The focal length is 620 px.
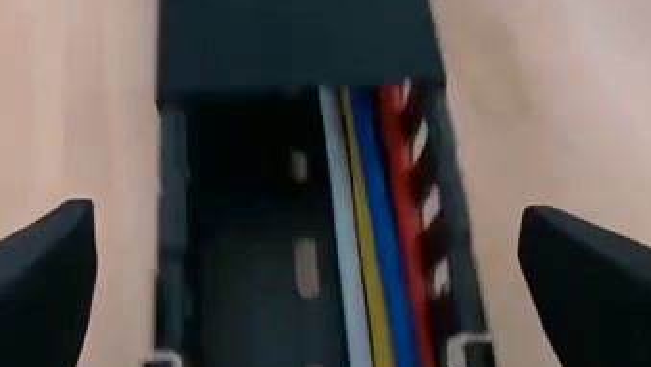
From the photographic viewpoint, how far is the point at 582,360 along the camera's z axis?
0.10m

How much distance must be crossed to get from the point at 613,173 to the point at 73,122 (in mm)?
137

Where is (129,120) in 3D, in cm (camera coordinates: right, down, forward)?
(-5.1, -1.7, 15.8)

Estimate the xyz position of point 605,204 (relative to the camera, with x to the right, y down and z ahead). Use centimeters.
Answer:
(6.7, 0.5, 15.8)

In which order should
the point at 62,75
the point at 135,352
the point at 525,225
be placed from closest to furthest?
the point at 525,225
the point at 135,352
the point at 62,75

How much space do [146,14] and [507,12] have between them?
103mm

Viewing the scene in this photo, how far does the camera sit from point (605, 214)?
0.16 metres

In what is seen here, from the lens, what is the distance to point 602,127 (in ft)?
0.55

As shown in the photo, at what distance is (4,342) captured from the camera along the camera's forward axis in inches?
2.76

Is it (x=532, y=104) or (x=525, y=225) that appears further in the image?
(x=532, y=104)

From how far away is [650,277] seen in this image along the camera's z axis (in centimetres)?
8.3

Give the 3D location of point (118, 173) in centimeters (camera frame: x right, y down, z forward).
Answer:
(-5.2, -0.2, 15.2)

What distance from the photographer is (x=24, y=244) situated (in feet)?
0.27

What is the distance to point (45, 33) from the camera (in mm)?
166

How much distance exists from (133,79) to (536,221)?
10.8 cm

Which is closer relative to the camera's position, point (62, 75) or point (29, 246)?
point (29, 246)

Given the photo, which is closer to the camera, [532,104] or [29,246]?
[29,246]

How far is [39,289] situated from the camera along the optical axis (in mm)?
78

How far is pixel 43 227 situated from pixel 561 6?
0.503 feet

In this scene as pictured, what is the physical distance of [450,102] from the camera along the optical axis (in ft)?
0.55

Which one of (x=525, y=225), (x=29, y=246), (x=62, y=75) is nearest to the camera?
(x=29, y=246)
